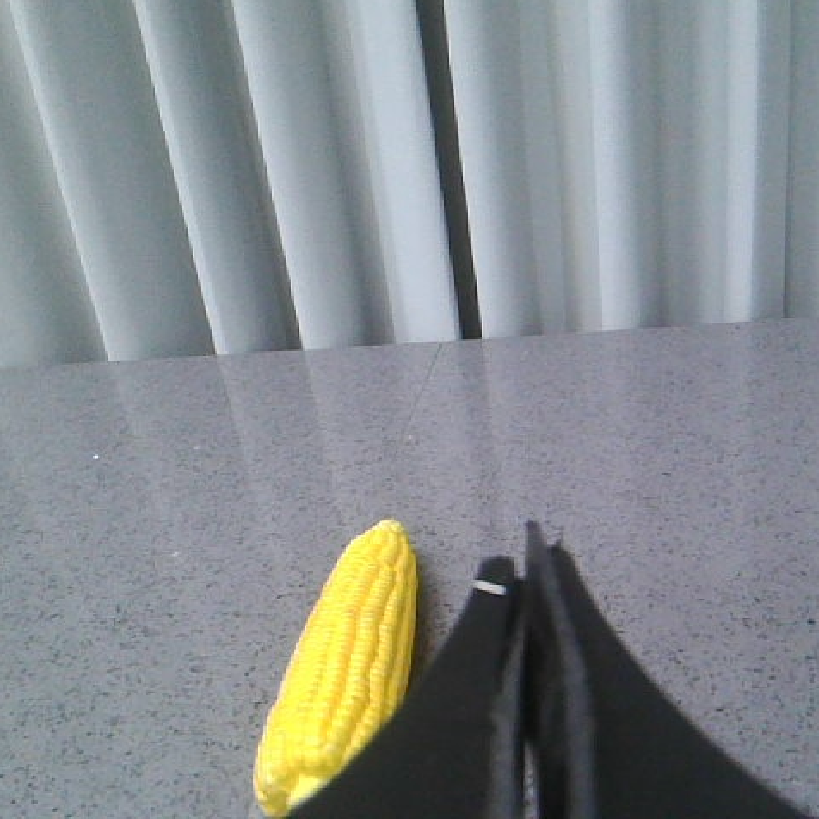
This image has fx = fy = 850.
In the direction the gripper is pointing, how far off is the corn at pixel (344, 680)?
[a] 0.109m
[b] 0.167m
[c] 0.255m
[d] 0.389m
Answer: b
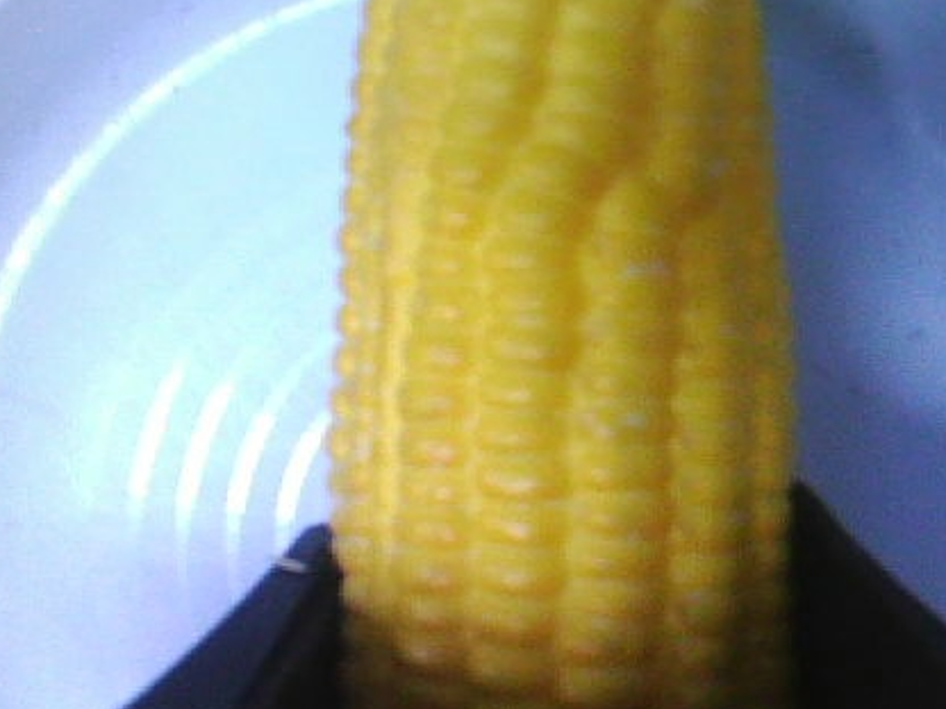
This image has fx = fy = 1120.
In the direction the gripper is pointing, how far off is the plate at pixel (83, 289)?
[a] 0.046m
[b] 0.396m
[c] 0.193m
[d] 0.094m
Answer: a
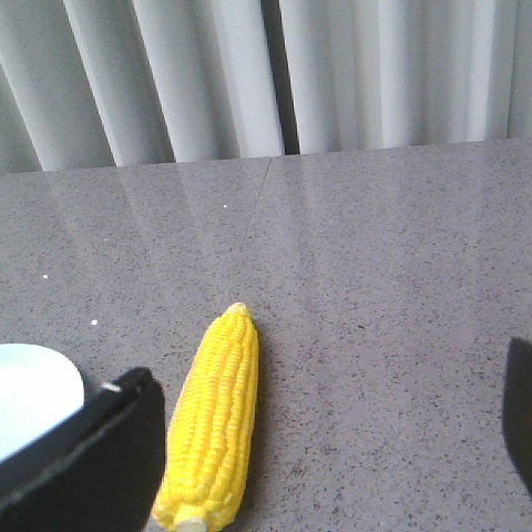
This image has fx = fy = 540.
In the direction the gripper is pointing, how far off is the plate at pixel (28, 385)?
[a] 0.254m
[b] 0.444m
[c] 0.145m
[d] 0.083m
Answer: a
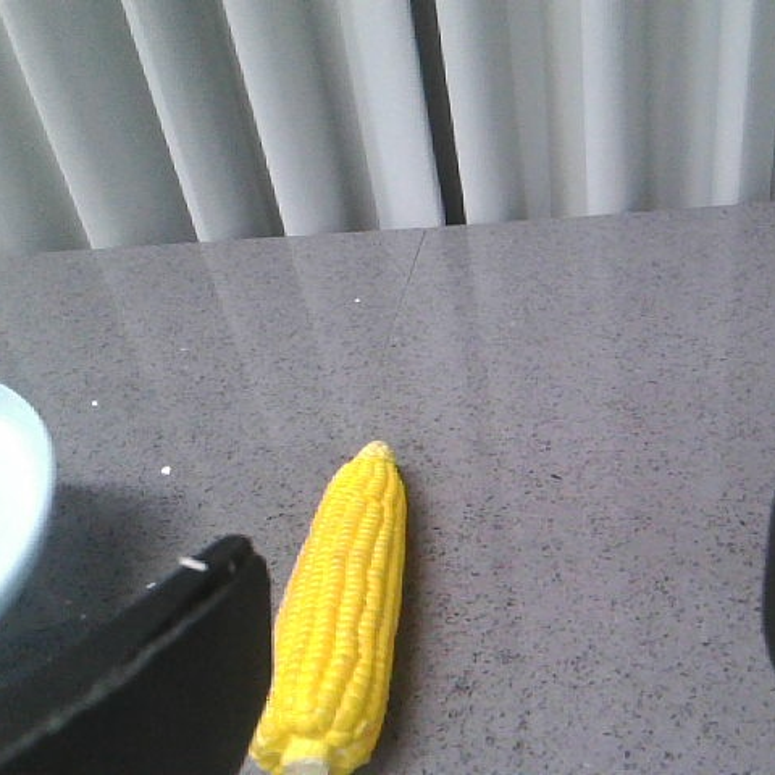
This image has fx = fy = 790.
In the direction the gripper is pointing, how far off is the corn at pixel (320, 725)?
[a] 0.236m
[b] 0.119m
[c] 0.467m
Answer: b
